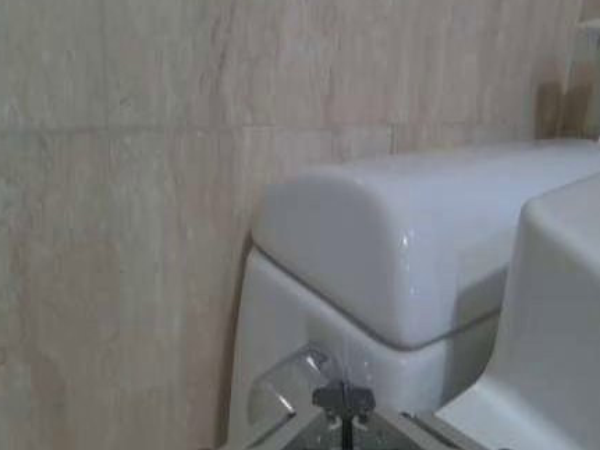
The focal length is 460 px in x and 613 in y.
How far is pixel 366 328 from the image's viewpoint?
0.842 feet

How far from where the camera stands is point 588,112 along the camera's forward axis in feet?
2.364

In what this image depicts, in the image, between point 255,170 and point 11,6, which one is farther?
point 255,170

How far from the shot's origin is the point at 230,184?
1.156 feet

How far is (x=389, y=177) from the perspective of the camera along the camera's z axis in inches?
10.79

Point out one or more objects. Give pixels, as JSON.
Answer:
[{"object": "chrome flush lever", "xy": [283, 381]}]

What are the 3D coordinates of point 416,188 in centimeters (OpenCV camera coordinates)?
(7.0, -1.6, 26.6)

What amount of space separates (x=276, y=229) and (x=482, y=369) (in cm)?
15.5

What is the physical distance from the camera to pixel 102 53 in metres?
0.280

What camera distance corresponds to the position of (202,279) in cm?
34.9

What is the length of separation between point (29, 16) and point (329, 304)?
0.671 feet

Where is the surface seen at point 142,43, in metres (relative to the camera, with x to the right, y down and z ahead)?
(-0.099, -0.085, 0.294)

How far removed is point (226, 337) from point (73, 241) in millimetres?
131

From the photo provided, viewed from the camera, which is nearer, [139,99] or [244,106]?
[139,99]

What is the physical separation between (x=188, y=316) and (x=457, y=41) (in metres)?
0.382

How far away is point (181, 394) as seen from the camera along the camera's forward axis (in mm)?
349

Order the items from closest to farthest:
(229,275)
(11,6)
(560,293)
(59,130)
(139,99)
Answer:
(560,293) < (11,6) < (59,130) < (139,99) < (229,275)

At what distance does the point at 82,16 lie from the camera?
27.0cm
